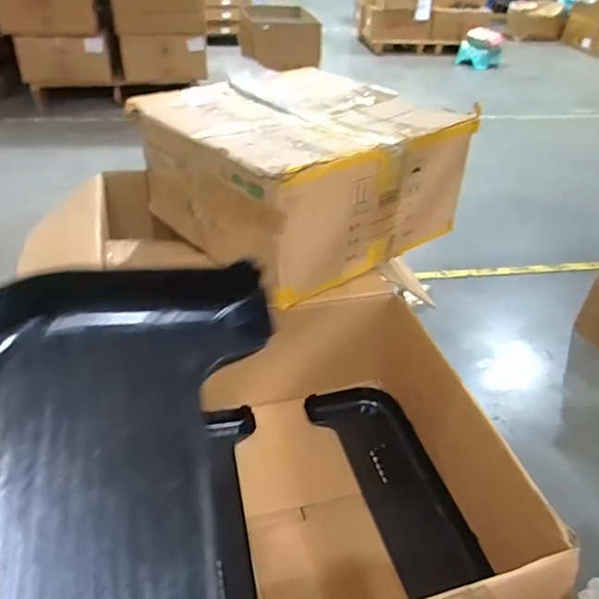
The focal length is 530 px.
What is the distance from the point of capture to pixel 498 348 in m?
1.694

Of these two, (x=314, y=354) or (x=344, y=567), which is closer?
(x=344, y=567)

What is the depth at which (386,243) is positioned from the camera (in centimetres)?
109.6

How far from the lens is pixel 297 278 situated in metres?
0.965

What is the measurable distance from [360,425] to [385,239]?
384mm

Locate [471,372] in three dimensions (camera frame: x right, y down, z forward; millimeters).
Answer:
(537, 229, 1651)

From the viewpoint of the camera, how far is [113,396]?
31.6 centimetres

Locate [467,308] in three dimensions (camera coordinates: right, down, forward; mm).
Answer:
(550, 29, 1736)

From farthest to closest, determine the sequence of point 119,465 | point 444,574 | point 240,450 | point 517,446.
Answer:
point 517,446 > point 240,450 > point 444,574 > point 119,465

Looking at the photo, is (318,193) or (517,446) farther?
(517,446)

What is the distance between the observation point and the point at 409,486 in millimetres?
975

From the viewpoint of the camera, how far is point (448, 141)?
1.041 meters

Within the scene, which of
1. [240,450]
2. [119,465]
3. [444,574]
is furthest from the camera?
[240,450]

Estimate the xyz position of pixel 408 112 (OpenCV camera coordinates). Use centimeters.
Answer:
(23.5, -40.4, 114.4)

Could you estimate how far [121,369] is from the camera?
32.5cm

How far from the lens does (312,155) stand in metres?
0.919

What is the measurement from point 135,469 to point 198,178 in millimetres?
802

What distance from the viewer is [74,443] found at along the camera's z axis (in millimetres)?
300

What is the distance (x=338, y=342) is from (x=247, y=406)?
0.226 meters

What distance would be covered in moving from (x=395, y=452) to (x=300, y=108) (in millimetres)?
776

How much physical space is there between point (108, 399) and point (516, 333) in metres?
1.627

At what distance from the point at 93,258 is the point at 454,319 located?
1136mm

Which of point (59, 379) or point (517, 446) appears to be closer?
point (59, 379)
